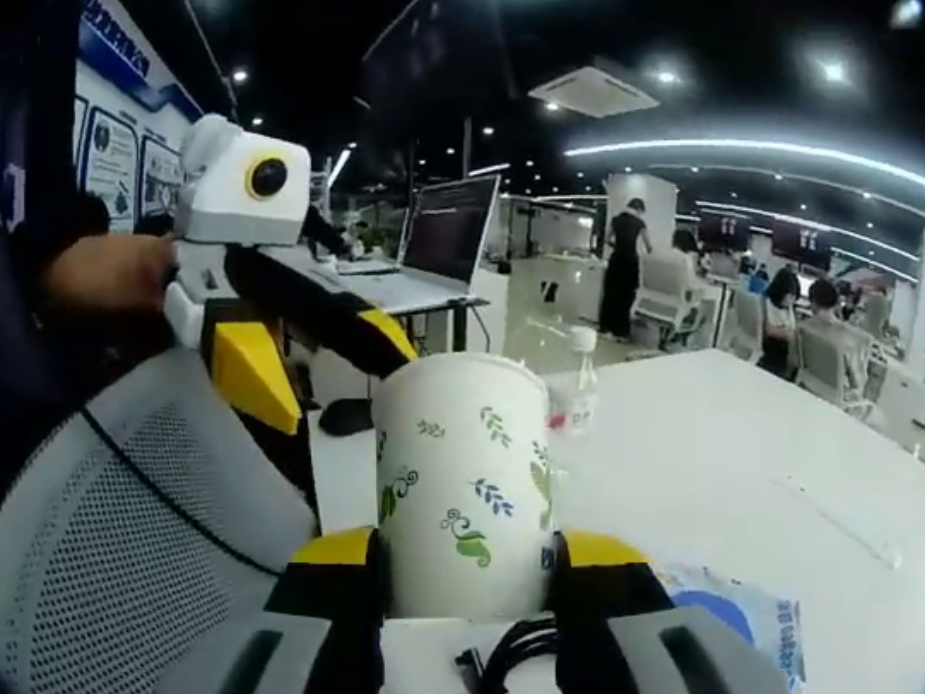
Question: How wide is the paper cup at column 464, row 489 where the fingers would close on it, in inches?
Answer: Looks like 2.1 in.

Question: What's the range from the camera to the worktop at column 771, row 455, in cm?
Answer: Somewhere near 43.8 cm.

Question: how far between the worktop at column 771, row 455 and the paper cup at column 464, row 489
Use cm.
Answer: 62.7 cm or so.

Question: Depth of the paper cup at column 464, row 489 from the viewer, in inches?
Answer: Looks like 3.7 in.

